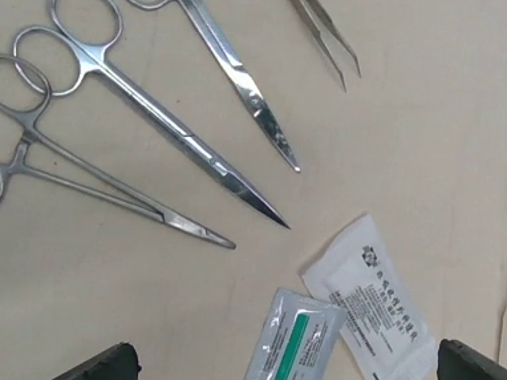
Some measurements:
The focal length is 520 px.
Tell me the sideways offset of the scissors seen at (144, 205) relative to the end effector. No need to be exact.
8 cm to the left
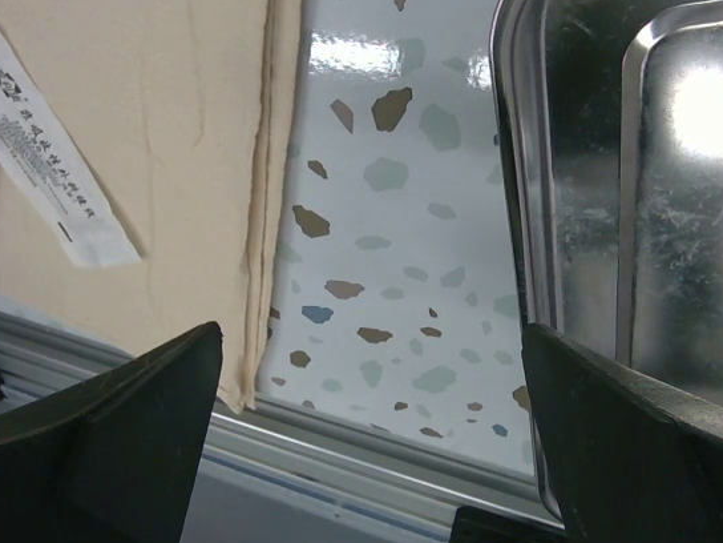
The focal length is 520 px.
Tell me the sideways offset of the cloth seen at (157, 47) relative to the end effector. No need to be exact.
9 cm to the left
